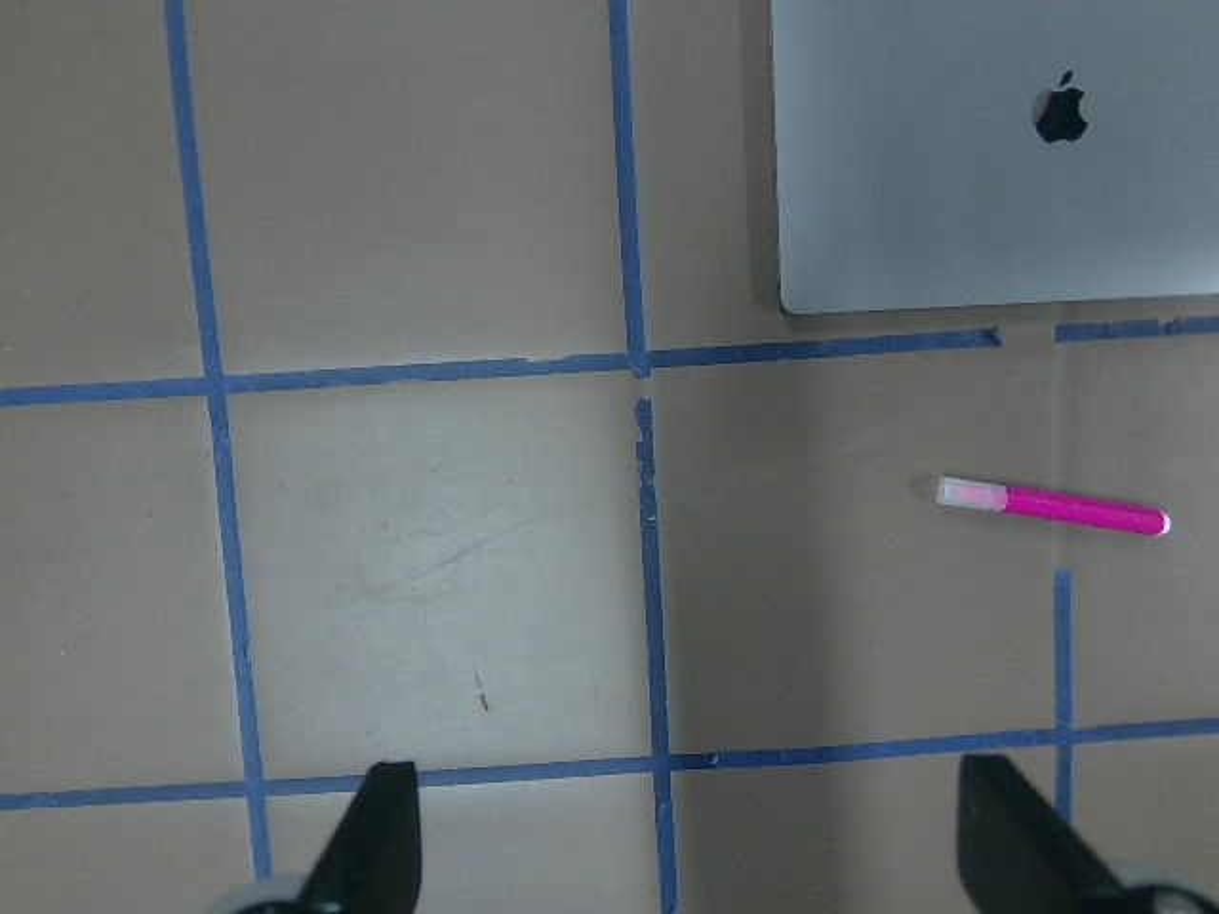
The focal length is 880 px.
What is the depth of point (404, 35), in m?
0.475
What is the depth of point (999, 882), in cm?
13.1
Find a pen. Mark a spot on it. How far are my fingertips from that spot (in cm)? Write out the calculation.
Where the fingertips would meet: pixel (682, 776), depth: about 16.0 cm
Pen: pixel (1052, 503), depth: about 49.7 cm
Forward = object depth - fingertip depth = 49.7 - 16.0 = 33.7 cm
Right of the fingertips: about 23.3 cm
Down from the fingertips: about -3.1 cm
Total distance = sqrt(forward^2 + right^2 + down^2) = sqrt(33.7^2 + 23.3^2 + (-3.1)^2) = 41.1 cm
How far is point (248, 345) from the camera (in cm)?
49.2
